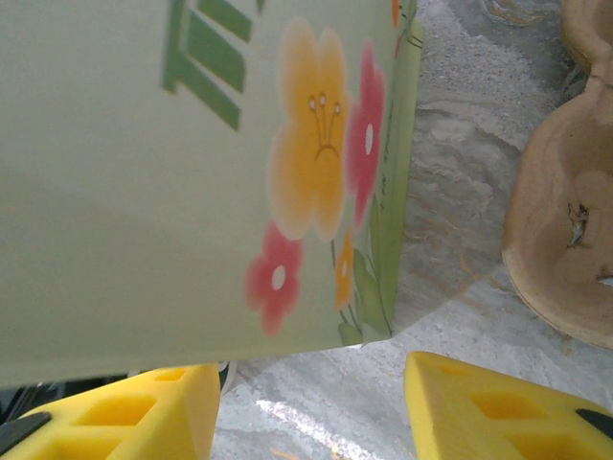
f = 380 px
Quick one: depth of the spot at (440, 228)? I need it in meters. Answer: The depth is 0.219 m.
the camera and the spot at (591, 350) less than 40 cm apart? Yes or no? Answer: Yes.
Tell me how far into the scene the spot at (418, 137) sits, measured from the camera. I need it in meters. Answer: Approximately 0.238 m.
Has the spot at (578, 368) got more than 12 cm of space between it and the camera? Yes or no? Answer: Yes.
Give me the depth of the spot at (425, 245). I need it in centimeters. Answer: Its depth is about 22.0 cm.
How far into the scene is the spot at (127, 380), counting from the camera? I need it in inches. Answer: 3.0 in, roughly.
